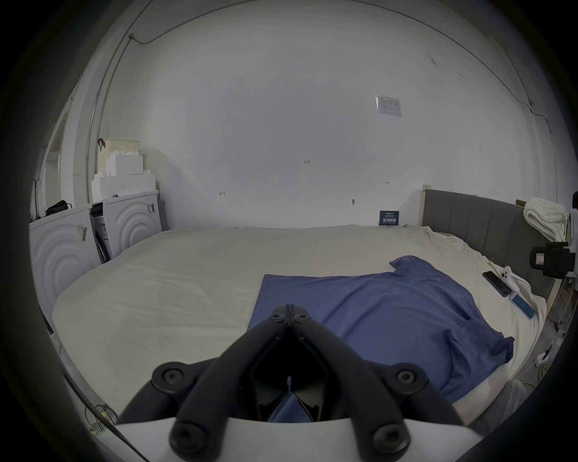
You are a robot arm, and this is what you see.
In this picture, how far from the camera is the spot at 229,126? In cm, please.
108.5 centimeters.
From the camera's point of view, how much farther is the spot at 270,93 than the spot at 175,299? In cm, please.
59.1 centimeters.
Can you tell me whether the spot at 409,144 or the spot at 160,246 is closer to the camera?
The spot at 160,246.
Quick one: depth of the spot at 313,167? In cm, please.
113.8 centimeters.
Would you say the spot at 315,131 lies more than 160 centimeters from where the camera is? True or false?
False.
